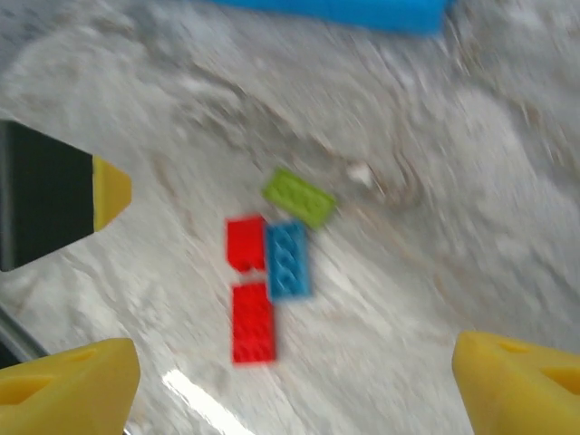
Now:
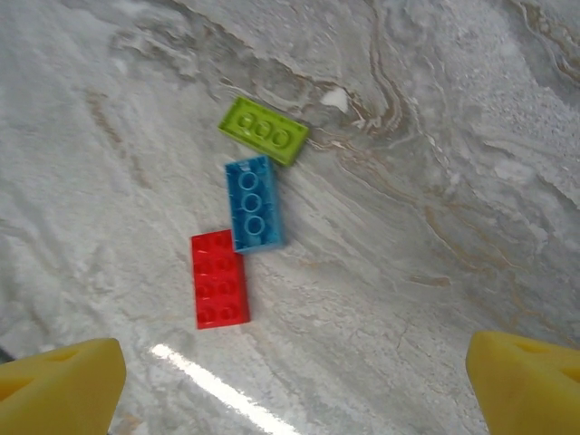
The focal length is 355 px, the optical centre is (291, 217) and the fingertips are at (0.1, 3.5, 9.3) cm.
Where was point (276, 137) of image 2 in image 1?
[309, 204]
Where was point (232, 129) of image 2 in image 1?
[272, 194]
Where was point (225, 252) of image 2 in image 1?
[260, 301]
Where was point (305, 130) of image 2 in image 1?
[334, 201]
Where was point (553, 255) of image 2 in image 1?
[545, 323]
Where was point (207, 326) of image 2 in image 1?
[240, 364]
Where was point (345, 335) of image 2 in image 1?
[359, 382]
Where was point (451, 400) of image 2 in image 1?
out of view
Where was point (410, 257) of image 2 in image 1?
[418, 317]
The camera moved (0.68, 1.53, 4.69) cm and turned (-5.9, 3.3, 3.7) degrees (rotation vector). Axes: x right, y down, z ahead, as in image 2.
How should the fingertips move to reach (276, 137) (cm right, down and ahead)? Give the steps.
Same point in image 1: (309, 204)
Lens distortion: small
Without the rotation = (309, 204) rotated by (5.9, -3.3, -3.7) degrees = (287, 167)
Shift in y = 167 - 137 = 30 px
Pixels from centre = 167 - 217 = -50 px
Depth = (focal length · move down - pixels from centre · move ahead) / shift = (355 · 1.53 - (-50) · 4.69) / 30 = (543.15 - (-234.5)) / 30 = 777.65 / 30 = 25.9 cm
Right of the camera = (x - centre x) · depth / focal length = (276 - 291) · 25.9 / 355 = -1.1 cm
Down from the camera = (y - centre y) · depth / focal length = (137 - 217) · 25.9 / 355 = -5.8 cm
From the fingertips = (right, down, depth) - fingertips = (-1.1, -5.8, 25.9) - (0.1, 3.5, 9.3) = (-1.2, -9.3, 16.6) cm
Would closing now pinch that exact spot? no
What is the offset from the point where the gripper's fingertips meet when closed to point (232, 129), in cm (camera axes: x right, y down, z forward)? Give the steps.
Same point in image 1: (272, 194)
Lens distortion: small
Without the rotation = (272, 194) rotated by (5.9, -3.3, -3.7) degrees = (248, 159)
Shift in y = 159 - 129 = 30 px
Pixels from centre = 159 - 217 = -58 px
Depth = (focal length · move down - pixels from centre · move ahead) / shift = (355 · 1.53 - (-58) · 4.69) / 30 = (543.15 - (-272.02)) / 30 = 815.17 / 30 = 27.2 cm
Right of the camera = (x - centre x) · depth / focal length = (232 - 291) · 27.2 / 355 = -4.5 cm
Down from the camera = (y - centre y) · depth / focal length = (129 - 217) · 27.2 / 355 = -6.7 cm
From the fingertips = (right, down, depth) - fingertips = (-4.5, -6.7, 27.2) - (0.1, 3.5, 9.3) = (-4.6, -10.2, 17.9) cm
Would closing now pinch that exact spot? no
